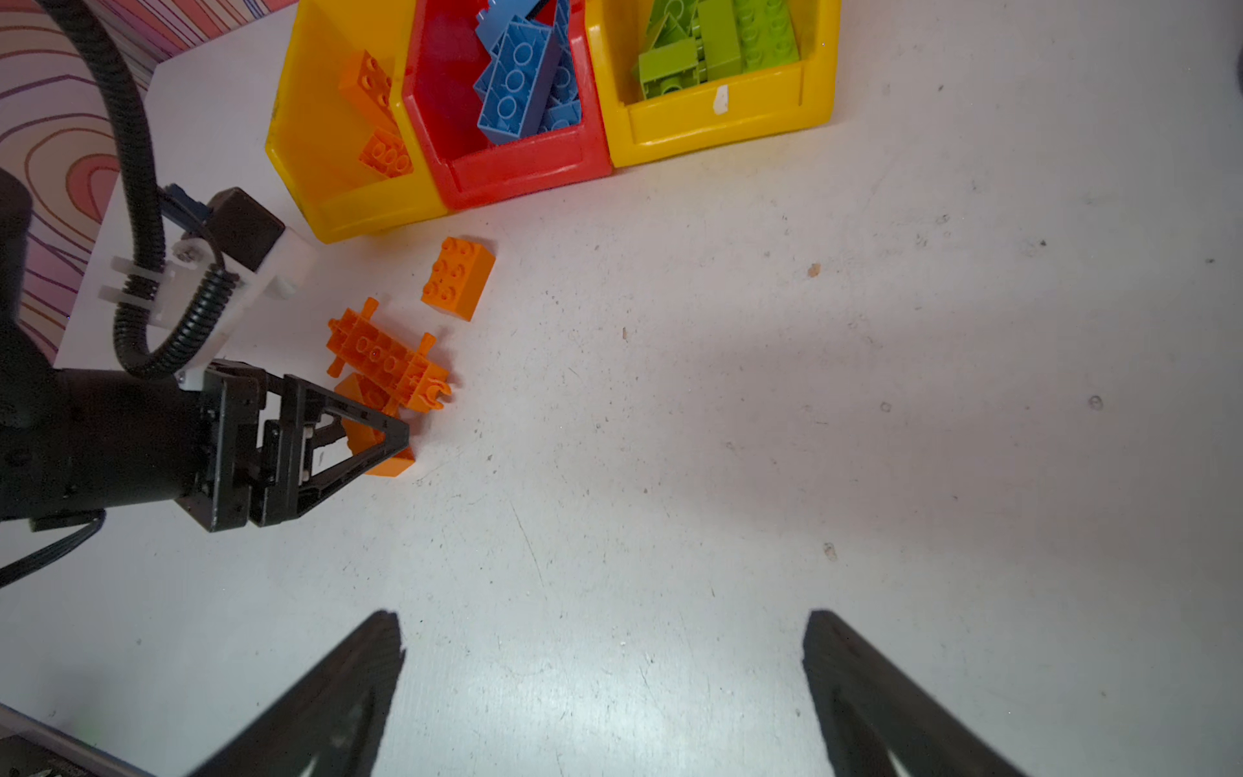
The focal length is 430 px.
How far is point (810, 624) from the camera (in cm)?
9.5
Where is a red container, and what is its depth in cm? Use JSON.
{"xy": [481, 173], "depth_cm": 28.5}
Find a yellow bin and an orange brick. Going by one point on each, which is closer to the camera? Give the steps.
Yellow bin: pixel (770, 101), depth: about 22.8 cm
Orange brick: pixel (463, 265), depth: about 29.8 cm
Compare the depths: 22.8 < 29.8
Closer to the camera: yellow bin
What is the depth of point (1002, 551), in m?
0.18
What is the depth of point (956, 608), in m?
0.18
